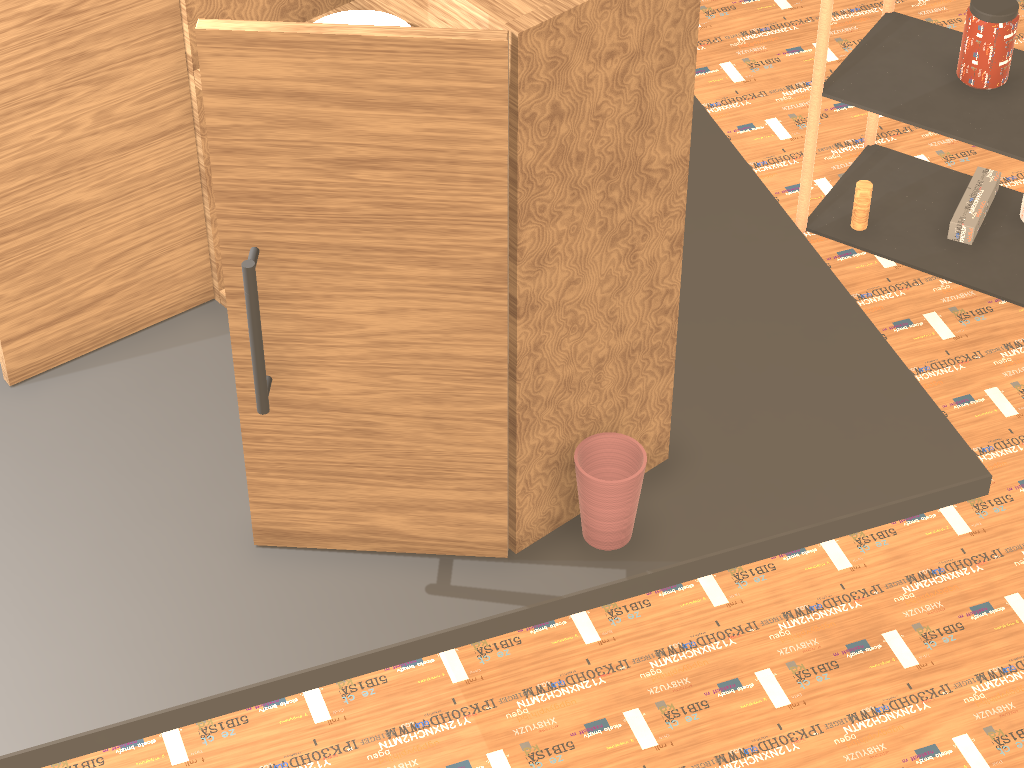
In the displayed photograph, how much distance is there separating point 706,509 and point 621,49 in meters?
0.523

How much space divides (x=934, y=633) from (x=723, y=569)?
3.500 ft

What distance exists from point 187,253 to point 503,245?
576mm

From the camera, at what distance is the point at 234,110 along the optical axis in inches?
66.14

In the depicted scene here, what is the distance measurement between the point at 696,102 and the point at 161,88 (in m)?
0.741

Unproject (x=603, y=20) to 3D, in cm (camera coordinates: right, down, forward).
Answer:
(7.2, -28.7, 168.5)

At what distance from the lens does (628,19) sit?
170.5 centimetres

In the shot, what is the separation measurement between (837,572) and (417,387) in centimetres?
137.4

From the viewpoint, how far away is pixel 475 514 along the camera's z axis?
1.966 meters

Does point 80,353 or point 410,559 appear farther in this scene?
point 80,353

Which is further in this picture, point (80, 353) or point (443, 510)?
point (80, 353)

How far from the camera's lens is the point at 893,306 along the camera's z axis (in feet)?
11.606

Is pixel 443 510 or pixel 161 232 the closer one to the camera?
pixel 443 510

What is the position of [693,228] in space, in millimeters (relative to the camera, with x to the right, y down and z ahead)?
(202, -173, 2379)

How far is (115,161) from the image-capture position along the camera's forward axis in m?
2.098

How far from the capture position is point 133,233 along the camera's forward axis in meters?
2.164

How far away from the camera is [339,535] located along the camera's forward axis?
1997 millimetres

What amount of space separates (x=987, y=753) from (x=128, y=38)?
1.532m

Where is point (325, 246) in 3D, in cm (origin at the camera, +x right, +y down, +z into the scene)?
(-15.4, -11.4, 176.6)

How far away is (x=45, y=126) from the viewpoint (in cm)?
202.4

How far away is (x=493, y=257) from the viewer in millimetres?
1762
